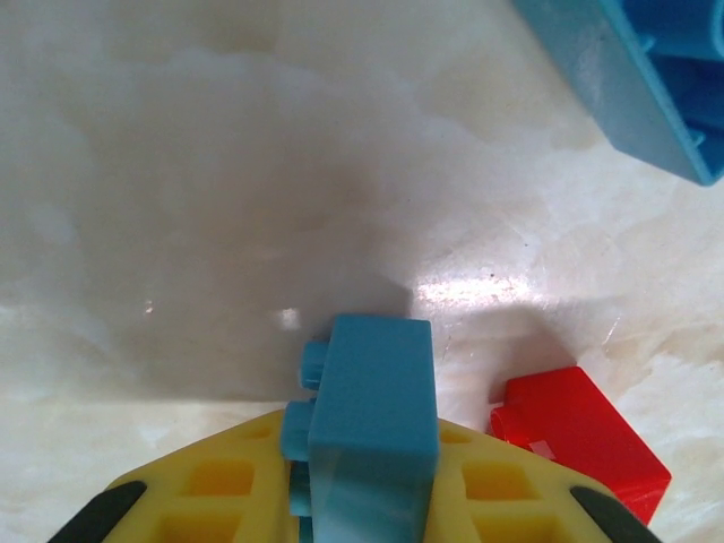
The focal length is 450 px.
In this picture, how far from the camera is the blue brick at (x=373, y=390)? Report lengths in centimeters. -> Estimated at 7.3cm.
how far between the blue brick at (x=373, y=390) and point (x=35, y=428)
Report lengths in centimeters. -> Estimated: 7.4cm.
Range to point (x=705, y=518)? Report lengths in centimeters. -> Close to 17.2cm.
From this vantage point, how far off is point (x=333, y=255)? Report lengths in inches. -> That's 3.3in.
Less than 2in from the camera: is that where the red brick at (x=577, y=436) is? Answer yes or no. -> No.
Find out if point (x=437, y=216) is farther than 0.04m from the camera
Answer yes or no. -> Yes.
